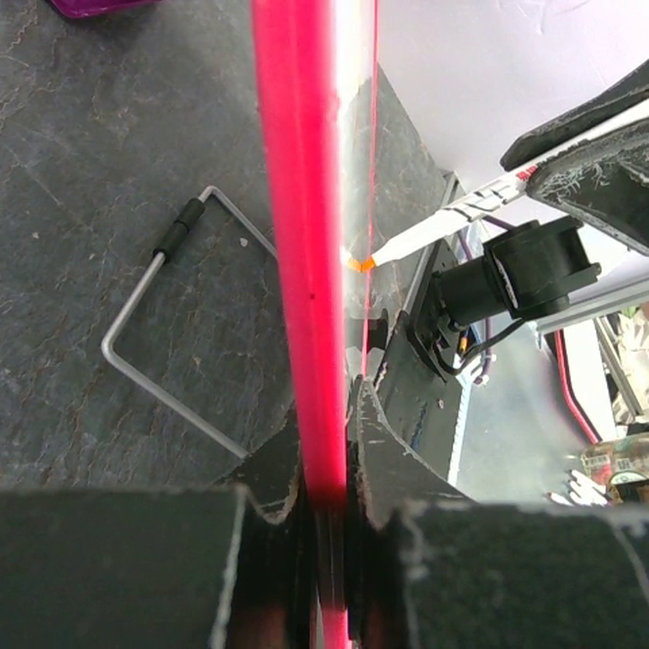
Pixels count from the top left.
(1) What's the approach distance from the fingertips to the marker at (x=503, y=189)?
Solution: Approx. 82 millimetres.
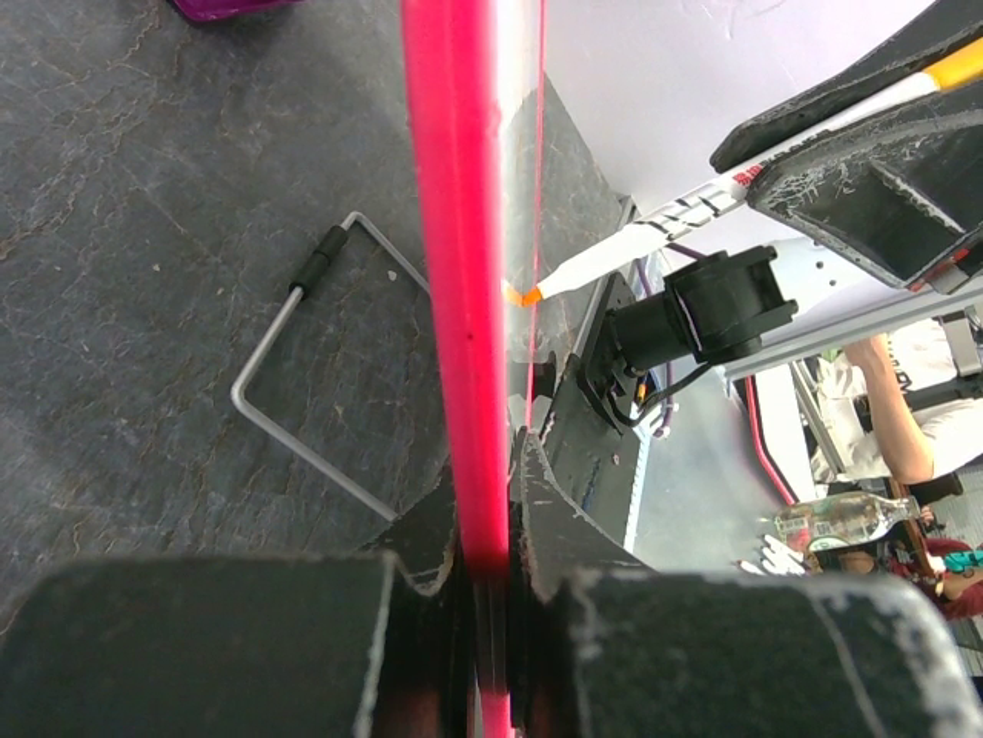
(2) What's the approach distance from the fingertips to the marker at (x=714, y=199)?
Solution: Approx. 60 millimetres.
